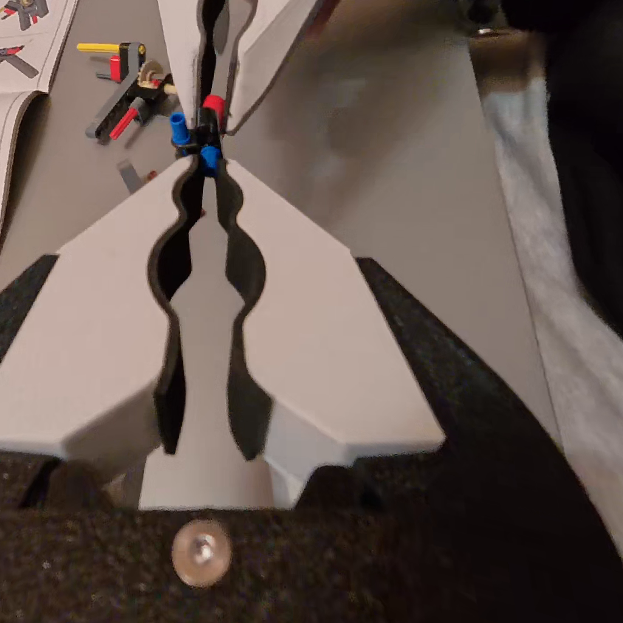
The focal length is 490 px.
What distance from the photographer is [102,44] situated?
0.264 metres

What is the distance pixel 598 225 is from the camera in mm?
278

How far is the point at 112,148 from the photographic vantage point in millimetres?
256

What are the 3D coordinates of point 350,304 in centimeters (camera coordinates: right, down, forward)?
(0.6, -0.2, 9.0)

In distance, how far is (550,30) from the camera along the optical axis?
0.308 meters

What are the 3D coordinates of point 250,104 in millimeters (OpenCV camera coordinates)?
(-20, -67, 148)

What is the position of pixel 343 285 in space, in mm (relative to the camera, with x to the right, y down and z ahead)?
(5, -6, 94)

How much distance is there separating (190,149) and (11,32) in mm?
285

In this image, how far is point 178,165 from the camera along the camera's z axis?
0.117 meters

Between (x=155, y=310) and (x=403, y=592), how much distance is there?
50mm

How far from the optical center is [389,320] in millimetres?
89

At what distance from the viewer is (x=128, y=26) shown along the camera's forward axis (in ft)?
0.963

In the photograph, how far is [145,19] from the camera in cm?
29.5

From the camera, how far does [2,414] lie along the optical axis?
64mm

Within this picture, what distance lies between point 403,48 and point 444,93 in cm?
4.1
